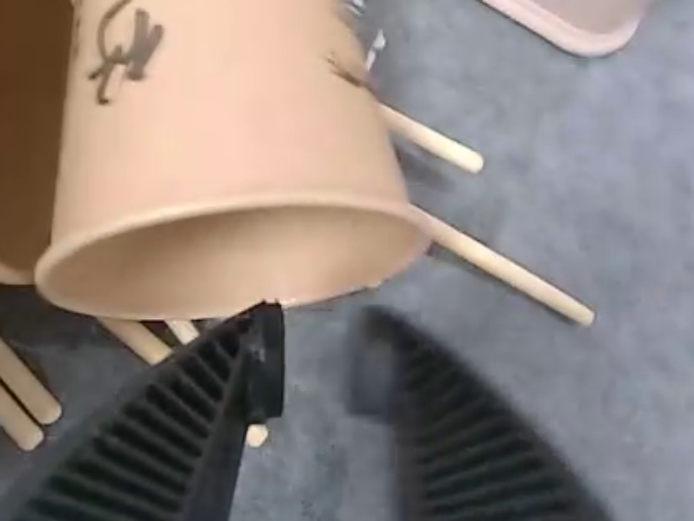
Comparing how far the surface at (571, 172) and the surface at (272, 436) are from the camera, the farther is the surface at (571, 172).
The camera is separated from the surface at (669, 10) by 239 millimeters.
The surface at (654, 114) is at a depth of 229 millimeters.
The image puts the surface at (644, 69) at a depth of 232 millimeters.
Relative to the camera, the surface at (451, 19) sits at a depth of 223 millimeters.
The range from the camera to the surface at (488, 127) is 217 millimeters.
